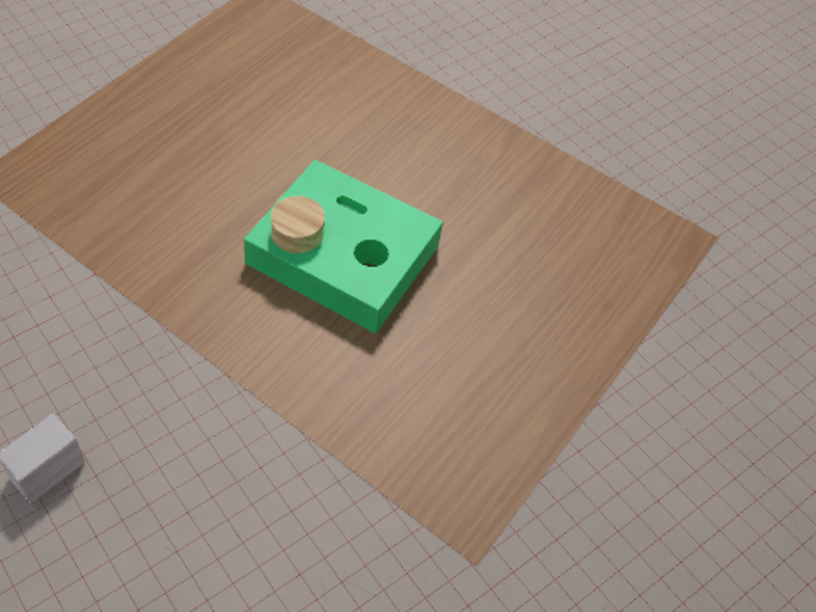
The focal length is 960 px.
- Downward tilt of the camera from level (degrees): 55
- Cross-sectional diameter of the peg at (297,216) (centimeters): 3.5
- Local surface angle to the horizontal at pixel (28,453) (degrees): 0
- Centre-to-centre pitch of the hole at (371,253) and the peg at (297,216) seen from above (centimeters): 5.1
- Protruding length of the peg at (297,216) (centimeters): 1.6
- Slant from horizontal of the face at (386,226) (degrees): 0
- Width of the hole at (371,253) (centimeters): 2.3
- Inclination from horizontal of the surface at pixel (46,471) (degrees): 89
